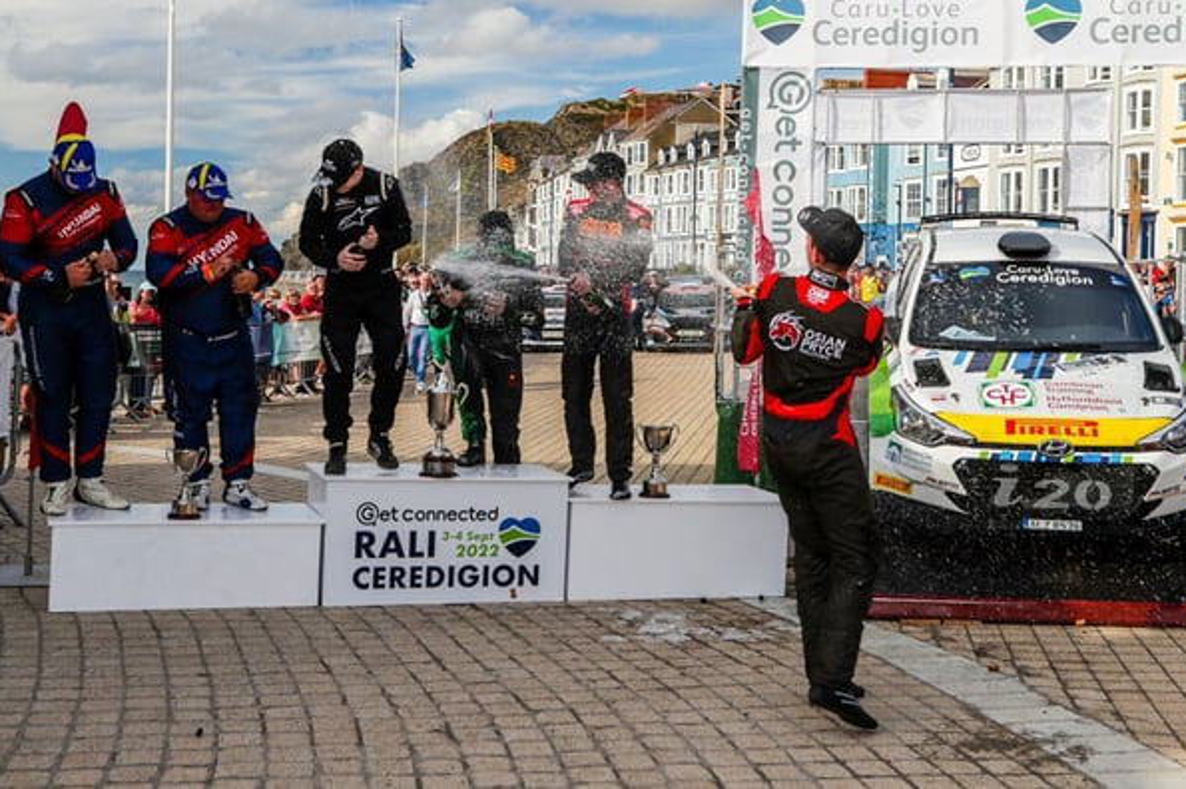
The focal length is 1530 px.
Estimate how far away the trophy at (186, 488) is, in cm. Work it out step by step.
Edge pixels: (191, 448), (184, 520)
Actual span ≈ 37.0 cm
Apparent span = √((191 − 184)² + (520 − 448)²) = 72 px
Distance from the camera = focal length × actual span / apparent span = 1530 × 37.0 / 72 = 786.2 cm
